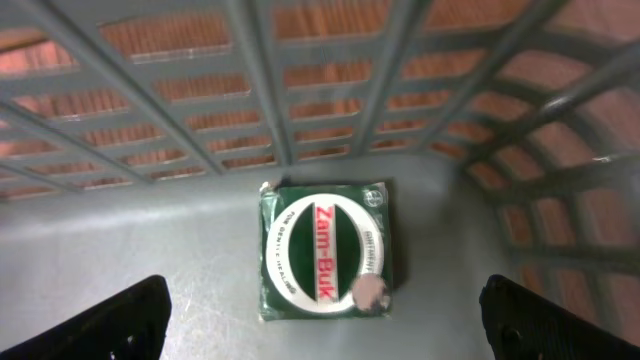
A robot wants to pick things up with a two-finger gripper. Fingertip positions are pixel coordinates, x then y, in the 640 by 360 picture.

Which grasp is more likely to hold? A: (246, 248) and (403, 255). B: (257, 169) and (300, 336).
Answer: A

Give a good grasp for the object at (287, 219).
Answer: [[242, 247], [408, 246]]

